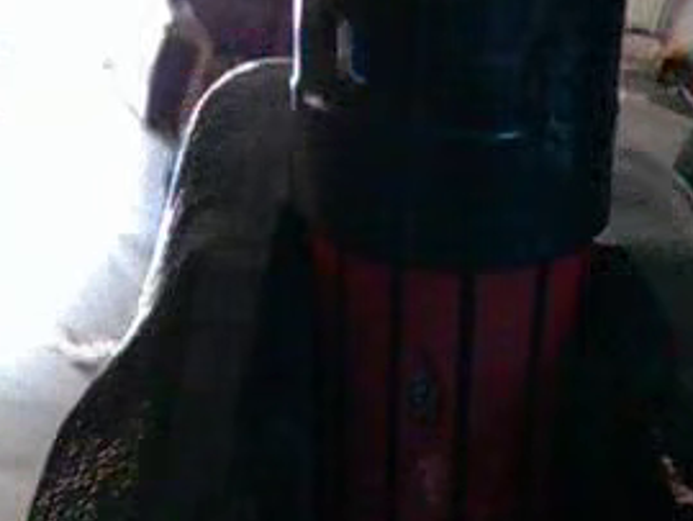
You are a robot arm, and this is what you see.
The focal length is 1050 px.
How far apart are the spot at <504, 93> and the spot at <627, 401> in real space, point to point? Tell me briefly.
About 22 mm, straight-line.
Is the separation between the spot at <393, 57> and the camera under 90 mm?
Yep.
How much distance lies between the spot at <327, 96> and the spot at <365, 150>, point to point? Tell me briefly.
Approximately 4 mm.
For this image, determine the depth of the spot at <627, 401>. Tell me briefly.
About 69 mm.
